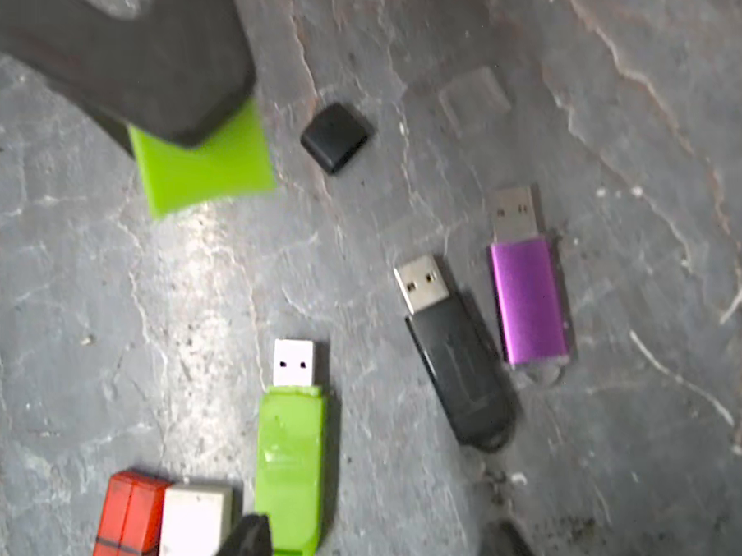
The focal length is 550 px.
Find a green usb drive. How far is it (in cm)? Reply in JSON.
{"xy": [292, 417], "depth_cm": 15.6}
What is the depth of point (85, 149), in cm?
18.7
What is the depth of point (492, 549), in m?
0.089
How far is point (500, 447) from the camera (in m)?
0.155
